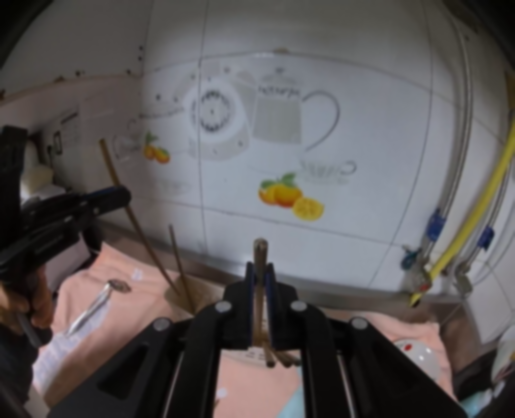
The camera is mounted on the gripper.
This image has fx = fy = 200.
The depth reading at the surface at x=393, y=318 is 305 mm.
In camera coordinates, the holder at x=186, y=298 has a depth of 303 mm.
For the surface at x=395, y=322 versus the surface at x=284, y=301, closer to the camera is the surface at x=284, y=301.
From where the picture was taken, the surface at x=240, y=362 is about 299 mm away.
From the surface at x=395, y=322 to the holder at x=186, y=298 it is 422 mm.
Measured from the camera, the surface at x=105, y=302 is 354 mm away.
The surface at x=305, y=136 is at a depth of 236 mm.
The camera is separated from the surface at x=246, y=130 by 253 mm.
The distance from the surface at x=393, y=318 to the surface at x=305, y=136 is 398 mm.
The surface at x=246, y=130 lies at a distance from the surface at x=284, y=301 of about 232 mm.
